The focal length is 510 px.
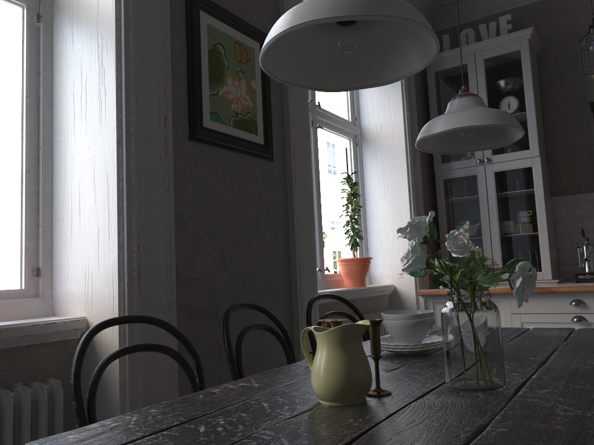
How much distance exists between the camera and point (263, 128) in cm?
235

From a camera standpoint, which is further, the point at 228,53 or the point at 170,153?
the point at 228,53

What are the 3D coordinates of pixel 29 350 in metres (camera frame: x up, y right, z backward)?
(-0.40, -0.90, -1.59)

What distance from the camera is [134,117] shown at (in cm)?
171

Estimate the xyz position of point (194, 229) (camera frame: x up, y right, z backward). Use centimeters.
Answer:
(-3, -47, -194)

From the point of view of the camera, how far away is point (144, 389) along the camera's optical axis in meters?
1.64

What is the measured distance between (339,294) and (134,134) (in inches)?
69.1

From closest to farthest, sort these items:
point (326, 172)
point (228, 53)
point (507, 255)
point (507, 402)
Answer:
point (507, 402) < point (228, 53) < point (507, 255) < point (326, 172)

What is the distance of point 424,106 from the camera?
4.31 meters

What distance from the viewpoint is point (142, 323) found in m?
1.51

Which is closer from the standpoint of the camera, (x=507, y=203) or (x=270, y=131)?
(x=270, y=131)

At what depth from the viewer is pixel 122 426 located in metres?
1.01

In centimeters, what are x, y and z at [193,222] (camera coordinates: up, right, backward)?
(0, -47, -194)

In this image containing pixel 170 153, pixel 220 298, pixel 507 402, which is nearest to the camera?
pixel 507 402

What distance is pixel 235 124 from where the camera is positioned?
2.19 metres

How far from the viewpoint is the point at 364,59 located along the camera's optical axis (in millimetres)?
1239

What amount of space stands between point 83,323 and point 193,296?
38cm

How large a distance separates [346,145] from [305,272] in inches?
366

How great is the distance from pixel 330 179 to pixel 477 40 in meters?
6.51

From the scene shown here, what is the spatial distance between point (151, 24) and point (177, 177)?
0.55 m

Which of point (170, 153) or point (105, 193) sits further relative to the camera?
point (170, 153)

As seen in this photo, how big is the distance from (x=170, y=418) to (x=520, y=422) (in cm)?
68

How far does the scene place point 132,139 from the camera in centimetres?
171
